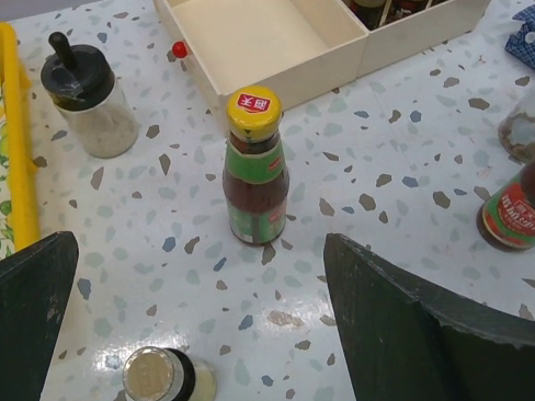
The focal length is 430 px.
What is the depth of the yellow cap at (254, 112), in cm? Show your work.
Physical size ≈ 3.3 cm
Endpoints: (254, 86), (254, 140)
Apparent size = 140 - 86 = 54 px
Depth = focal length * physical size / apparent size = 430 * 3.3 / 54 = 26.3 cm
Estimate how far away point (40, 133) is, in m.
0.495
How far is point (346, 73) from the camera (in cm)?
46.9
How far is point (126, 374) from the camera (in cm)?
22.3
